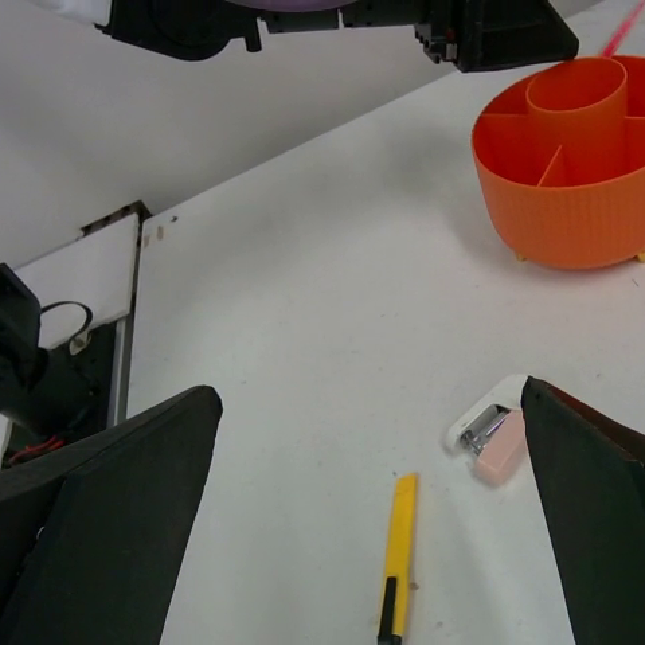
In the image, the sideways direction toward the yellow-black pen at [397, 571] for the gripper is right.
If the robot picked up the cup at [587, 148], it would carry it to the yellow-black pen at [397, 571] by moving it to the left in the frame.
The vertical direction in the picture that takes the yellow-black pen at [397, 571] to the cup at [587, 148] is up.
